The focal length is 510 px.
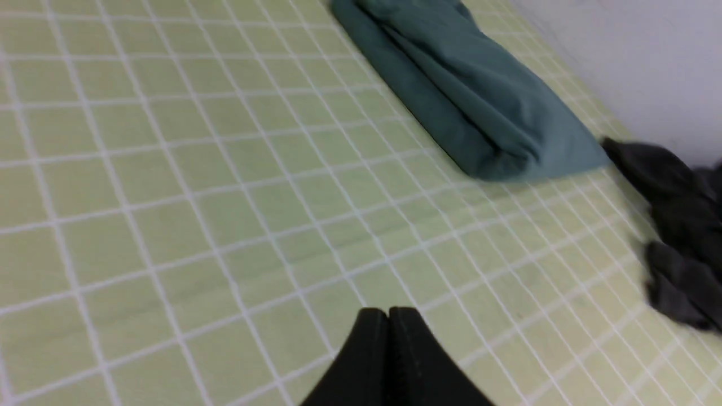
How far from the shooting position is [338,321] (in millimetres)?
342

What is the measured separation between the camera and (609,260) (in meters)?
0.52

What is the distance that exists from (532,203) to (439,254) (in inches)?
5.91

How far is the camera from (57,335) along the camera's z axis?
264mm

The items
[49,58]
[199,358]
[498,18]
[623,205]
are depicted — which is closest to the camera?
[199,358]

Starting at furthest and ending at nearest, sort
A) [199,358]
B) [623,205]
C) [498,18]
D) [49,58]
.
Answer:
[498,18] → [623,205] → [49,58] → [199,358]

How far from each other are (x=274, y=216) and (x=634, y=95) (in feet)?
1.94

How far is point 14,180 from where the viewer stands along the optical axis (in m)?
0.31

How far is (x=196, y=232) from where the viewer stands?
0.34 m

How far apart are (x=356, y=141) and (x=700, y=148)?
498 millimetres

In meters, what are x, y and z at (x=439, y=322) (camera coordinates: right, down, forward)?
(0.049, 0.080, 0.373)

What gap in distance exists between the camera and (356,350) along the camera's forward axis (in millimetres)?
93

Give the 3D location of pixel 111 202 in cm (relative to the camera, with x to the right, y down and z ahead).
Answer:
(-16.5, -0.6, 32.7)

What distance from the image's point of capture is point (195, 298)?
1.015ft

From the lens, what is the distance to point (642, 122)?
2.390 feet

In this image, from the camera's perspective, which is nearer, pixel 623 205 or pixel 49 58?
pixel 49 58

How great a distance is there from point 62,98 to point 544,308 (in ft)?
1.31

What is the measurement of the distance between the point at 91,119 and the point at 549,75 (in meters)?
0.59

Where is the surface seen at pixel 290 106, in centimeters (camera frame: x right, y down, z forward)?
(-7.2, -9.4, 45.2)

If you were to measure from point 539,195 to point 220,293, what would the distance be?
346 millimetres

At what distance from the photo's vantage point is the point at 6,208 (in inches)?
11.61

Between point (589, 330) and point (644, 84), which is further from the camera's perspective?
point (644, 84)
